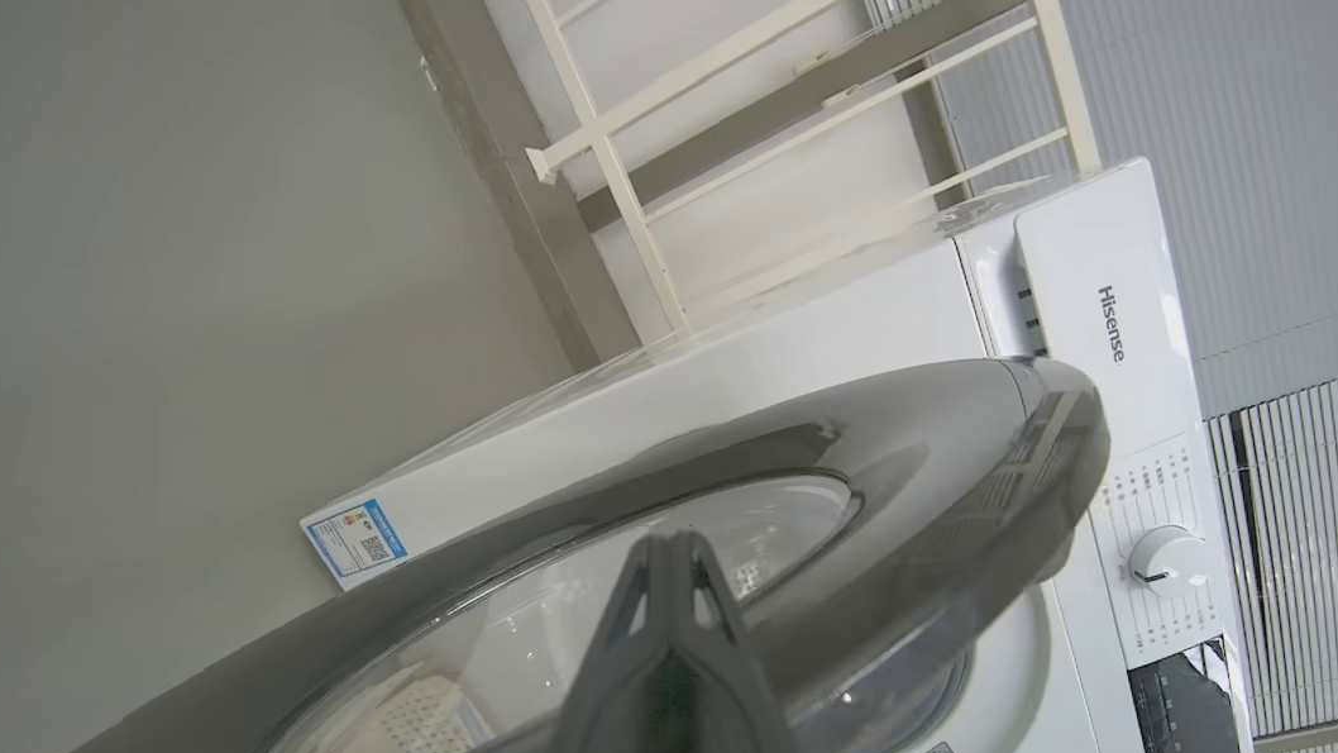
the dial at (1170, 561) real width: 5.7 cm
